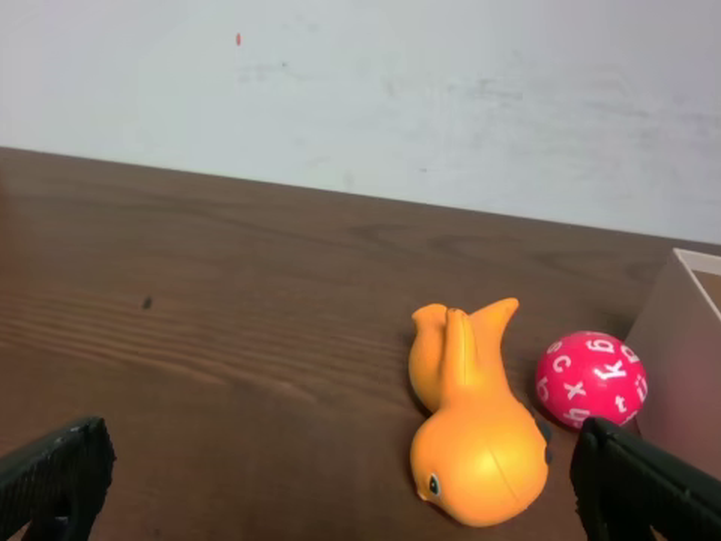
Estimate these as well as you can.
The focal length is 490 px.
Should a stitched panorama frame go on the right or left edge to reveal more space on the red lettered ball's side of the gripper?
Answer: Right.
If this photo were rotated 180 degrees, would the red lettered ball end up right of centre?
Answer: No.
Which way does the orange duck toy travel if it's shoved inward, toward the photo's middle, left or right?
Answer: Left.
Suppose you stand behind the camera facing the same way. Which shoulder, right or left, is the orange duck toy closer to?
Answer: Right.
